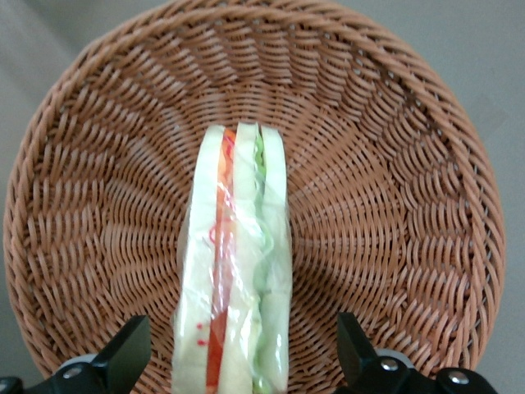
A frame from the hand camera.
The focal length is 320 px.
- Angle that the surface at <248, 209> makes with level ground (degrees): 44°
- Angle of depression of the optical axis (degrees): 83°
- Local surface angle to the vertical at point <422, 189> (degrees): 26°
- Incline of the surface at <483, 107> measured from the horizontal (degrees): 0°
